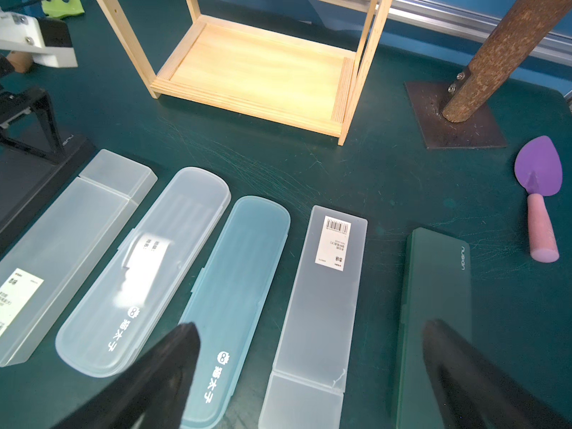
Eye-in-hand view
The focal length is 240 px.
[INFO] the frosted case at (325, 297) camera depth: 0.267m.
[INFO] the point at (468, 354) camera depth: 0.070m.
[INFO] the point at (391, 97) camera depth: 0.418m.
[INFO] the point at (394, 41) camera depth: 0.467m.
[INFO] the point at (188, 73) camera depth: 0.390m.
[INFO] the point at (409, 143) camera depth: 0.379m.
